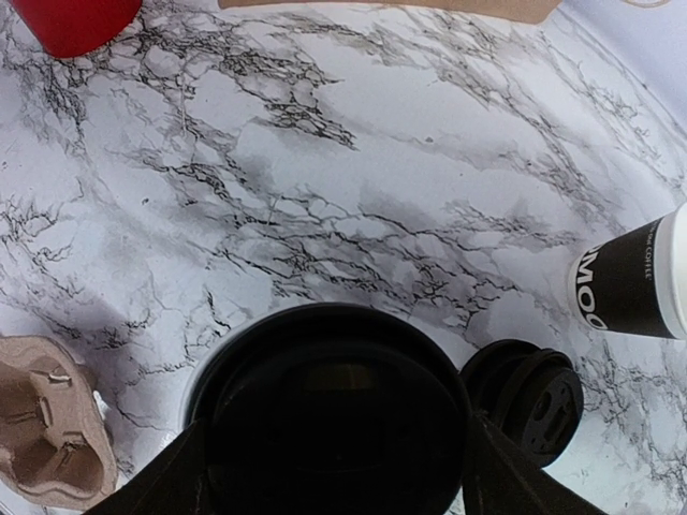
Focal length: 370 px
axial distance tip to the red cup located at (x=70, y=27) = 0.194 meters
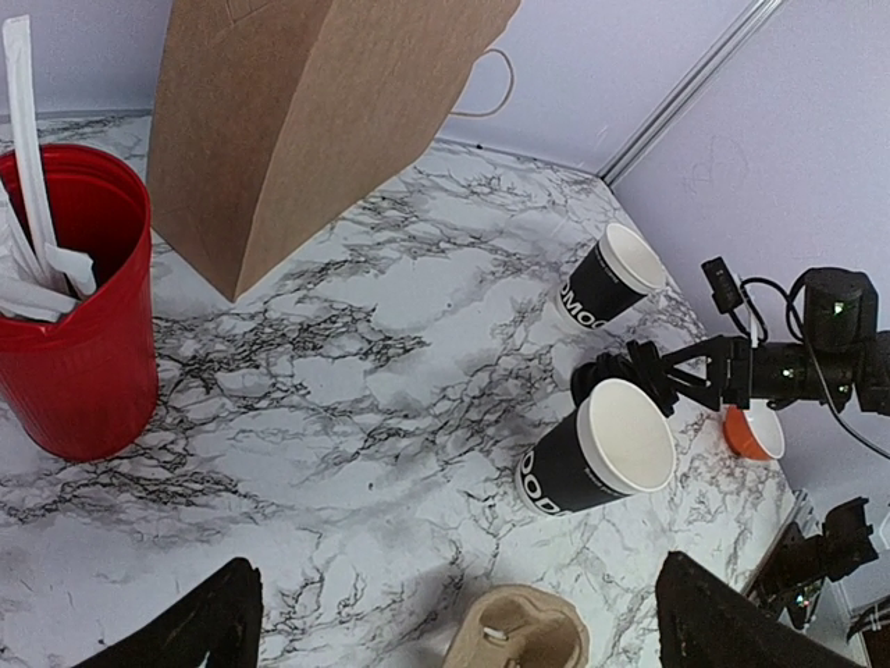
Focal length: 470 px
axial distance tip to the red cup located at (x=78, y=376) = 0.075 meters
